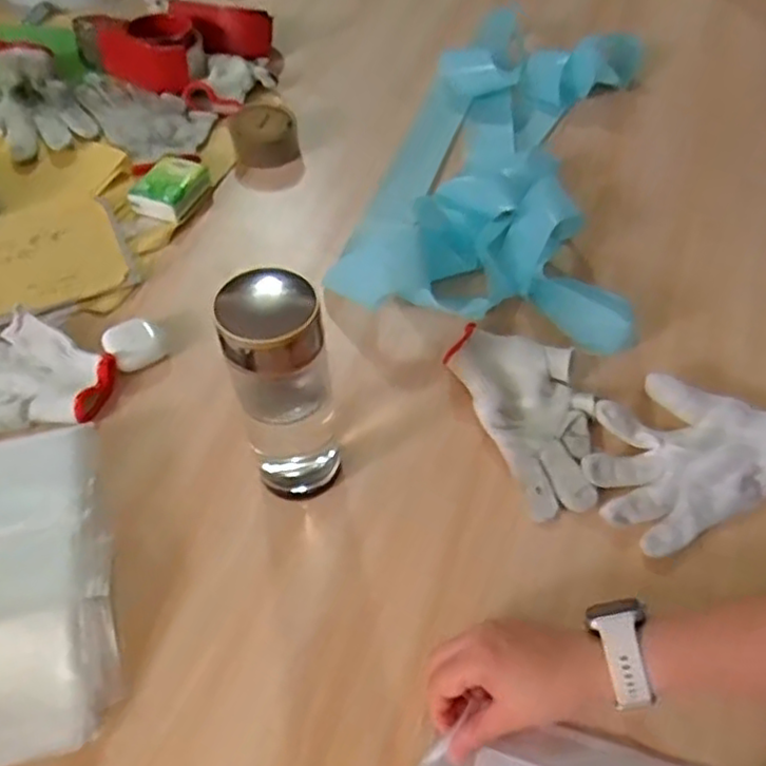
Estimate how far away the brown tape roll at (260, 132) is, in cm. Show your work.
Endpoints: (230, 134), (297, 134)
Physical size ≈ 7.7 cm
Size in pixels = 297 - 230 = 67 px
Focal length ≈ 720 px
Distance from the camera = focal length × physical size / size in pixels = 720 × 7.7 / 67 = 82.7 cm
